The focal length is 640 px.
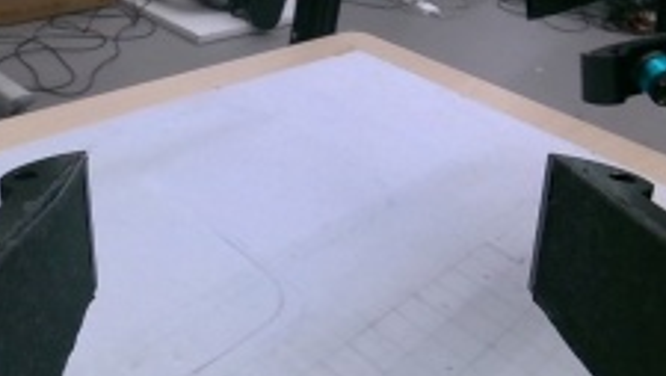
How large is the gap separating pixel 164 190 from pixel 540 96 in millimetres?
2219

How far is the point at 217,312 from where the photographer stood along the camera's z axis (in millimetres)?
329

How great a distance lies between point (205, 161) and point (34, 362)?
0.379m

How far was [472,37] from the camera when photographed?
290.0cm

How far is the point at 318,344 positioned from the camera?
1.064 feet

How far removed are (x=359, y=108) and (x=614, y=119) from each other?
202.5cm

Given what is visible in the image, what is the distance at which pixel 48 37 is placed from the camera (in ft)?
7.135

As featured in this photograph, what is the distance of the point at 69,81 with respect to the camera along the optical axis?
191.9 cm

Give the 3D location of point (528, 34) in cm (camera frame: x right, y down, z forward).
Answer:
(88.2, -70.8, 304.5)

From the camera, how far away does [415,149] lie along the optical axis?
20.38 inches

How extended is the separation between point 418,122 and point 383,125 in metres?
0.034

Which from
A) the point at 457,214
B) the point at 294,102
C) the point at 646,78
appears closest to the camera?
the point at 646,78

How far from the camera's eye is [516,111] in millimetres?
632

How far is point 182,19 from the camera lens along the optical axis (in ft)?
7.826

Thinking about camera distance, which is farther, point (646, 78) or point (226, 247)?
point (226, 247)

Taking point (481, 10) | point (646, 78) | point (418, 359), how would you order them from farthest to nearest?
point (481, 10)
point (418, 359)
point (646, 78)

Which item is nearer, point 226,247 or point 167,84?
point 226,247

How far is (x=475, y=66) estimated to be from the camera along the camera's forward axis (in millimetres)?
2584

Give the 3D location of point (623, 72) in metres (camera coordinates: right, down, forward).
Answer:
(0.109, -0.044, 0.257)

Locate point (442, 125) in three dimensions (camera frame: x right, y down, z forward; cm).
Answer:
(9.1, -5.3, 56.1)

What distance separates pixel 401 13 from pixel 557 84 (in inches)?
32.30

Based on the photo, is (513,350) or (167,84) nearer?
(513,350)

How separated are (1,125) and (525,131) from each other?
43.0 centimetres
